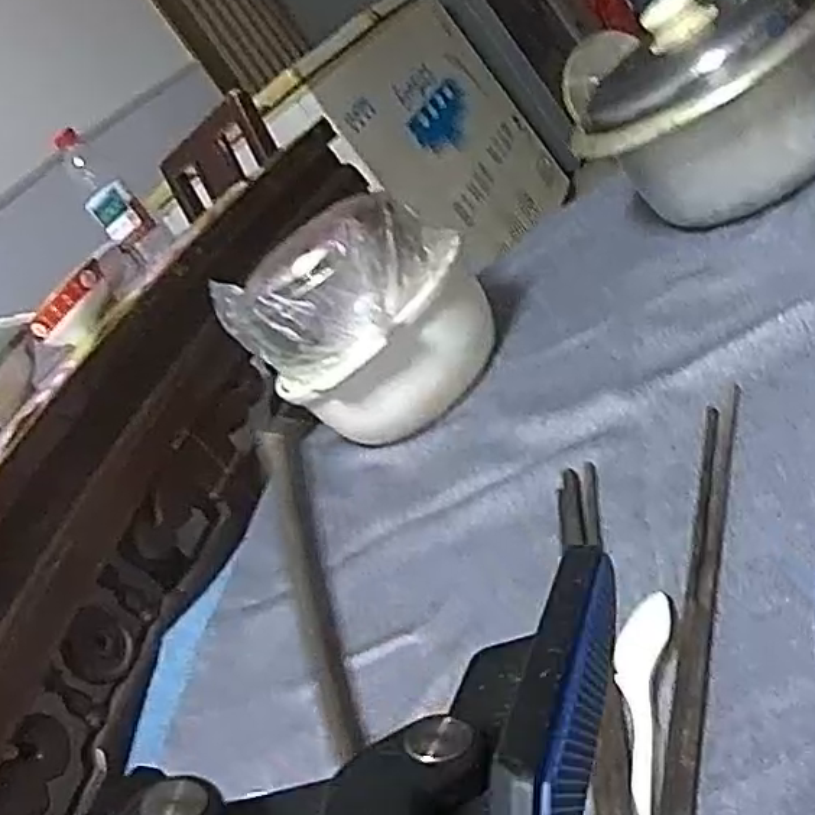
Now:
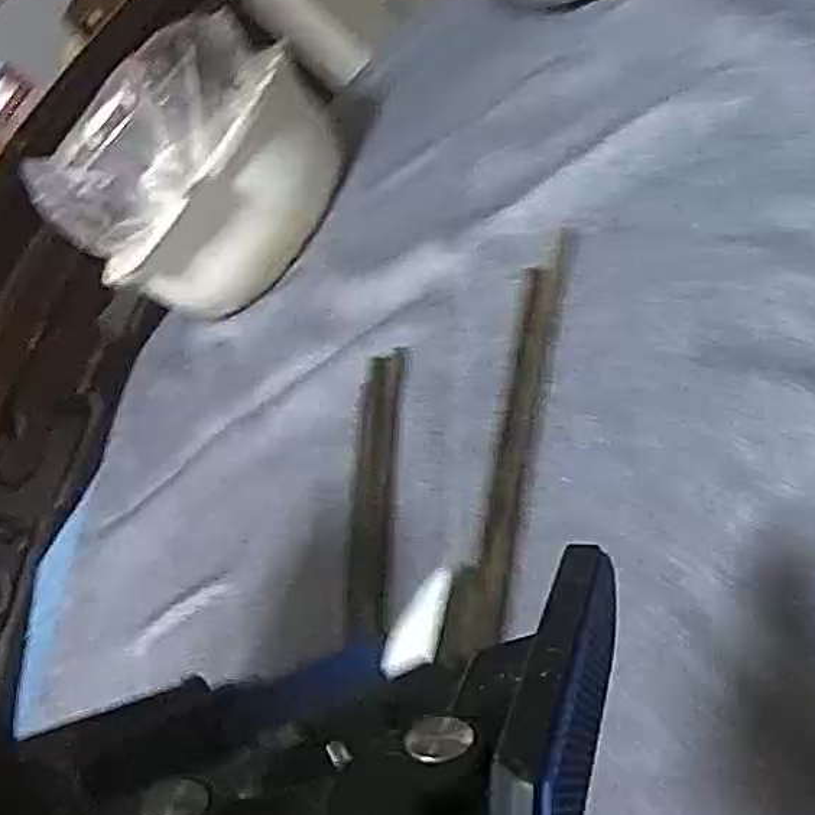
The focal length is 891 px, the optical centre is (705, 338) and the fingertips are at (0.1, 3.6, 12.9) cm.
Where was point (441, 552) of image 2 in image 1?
[653, 589]
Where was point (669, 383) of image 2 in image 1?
out of view
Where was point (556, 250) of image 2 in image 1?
[728, 396]
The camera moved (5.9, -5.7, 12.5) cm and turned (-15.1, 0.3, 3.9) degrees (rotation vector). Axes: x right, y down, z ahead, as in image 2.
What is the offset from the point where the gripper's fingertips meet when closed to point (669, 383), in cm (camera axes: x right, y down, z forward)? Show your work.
In image 1: out of view, so can't triangulate
Depth by eye ≈ 24.0 cm
Right of the camera = (x − centre x) × depth / focal length = (669 − 705) × 24.0 / 891 = -1.0 cm
Down from the camera = (y − centre y) × depth / focal length = (383 − 338) × 24.0 / 891 = 1.2 cm
Offset = (right, down, depth) − fingertips = (-1.0, 1.2, 24.0) − (0.1, 3.6, 12.9) = (-1.1, -2.4, 11.1) cm
Between the fingers? no
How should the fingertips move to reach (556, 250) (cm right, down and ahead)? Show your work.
In image 1: (728, 396)
Lens distortion: small
Without the rotation = (728, 396) rotated by (15.1, -0.3, -3.9) degrees = (720, 157)
Shift in x = 720 − 556 = 164 px
Pixels from centre = 720 − 705 = 15 px
Depth = (focal length × move right − pixels from centre × move ahead) / shift = (891 × 5.9 − 15 × 12.5) / 164 = (5256.9 − 187.5) / 164 = 5069.4 / 164 = 30.9 cm
Right of the camera = (x − centre x) × depth / focal length = (556 − 705) × 30.9 / 891 = -5.2 cm
Down from the camera = (y − centre y) × depth / focal length = (250 − 338) × 30.9 / 891 = -3.1 cm
Offset = (right, down, depth) − fingertips = (-5.2, -3.1, 30.9) − (0.1, 3.6, 12.9) = (-5.3, -6.7, 18.0) cm
Between the fingers? no
